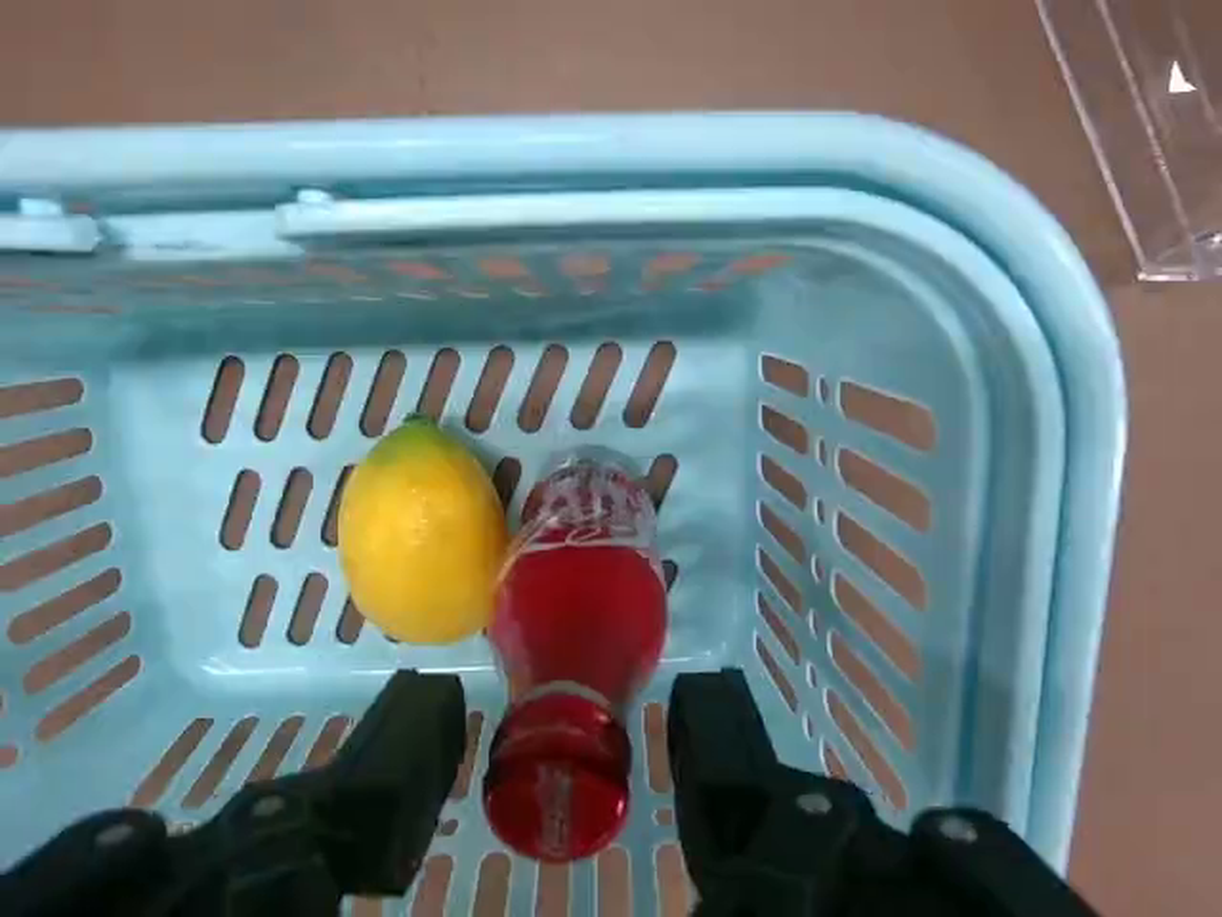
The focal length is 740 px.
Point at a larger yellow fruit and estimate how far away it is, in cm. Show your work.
Location: (422, 516)
Endpoints: (422, 419), (422, 642)
Apparent span = 642 − 419 = 223 px
Real span ≈ 8.4 cm
Depth = focal length × real span ÷ apparent span = 740 × 8.4 ÷ 223 = 27.9 cm
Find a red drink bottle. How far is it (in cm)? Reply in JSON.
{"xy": [579, 619], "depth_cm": 18.2}
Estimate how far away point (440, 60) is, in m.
0.273
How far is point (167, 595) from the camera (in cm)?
31.6
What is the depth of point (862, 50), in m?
0.275
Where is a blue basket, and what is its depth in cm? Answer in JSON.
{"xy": [846, 342], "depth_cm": 19.5}
